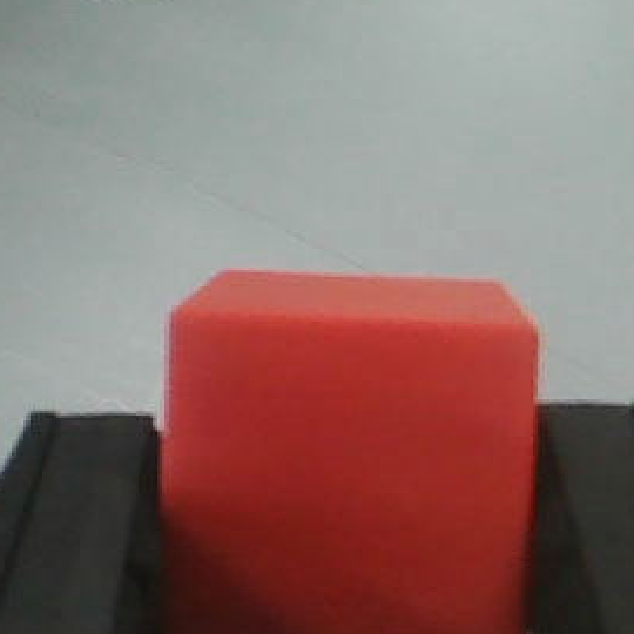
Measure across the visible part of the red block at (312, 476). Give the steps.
Physical size ≈ 4.1 cm
Opposite edges: (162, 469), (532, 487)
Apparent size = sqrt((532 - 162)^2 + (487 - 469)^2) = 370 px
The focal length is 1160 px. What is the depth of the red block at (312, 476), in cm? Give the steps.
Distance from the camera = focal length * physical size / apparent size = 1160 * 4.1 / 370 = 12.9 cm
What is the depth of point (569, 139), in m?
1.463
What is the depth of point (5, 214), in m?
1.394
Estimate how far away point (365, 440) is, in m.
0.125
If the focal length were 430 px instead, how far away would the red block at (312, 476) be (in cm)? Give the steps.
Distance from the camera = focal length * physical size / apparent size = 430 * 4.1 / 370 = 4.8 cm
